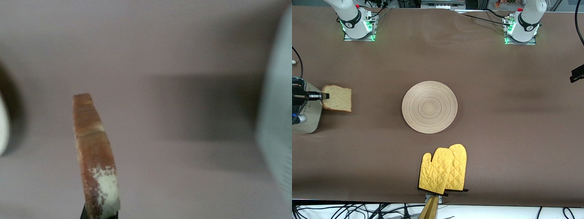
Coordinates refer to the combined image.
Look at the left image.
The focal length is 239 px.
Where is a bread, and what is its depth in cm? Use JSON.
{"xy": [96, 173], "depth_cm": 12.4}
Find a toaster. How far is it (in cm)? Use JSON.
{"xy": [287, 112], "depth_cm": 26.9}
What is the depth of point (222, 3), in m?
0.323
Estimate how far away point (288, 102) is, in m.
0.266
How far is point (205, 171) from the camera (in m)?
0.466
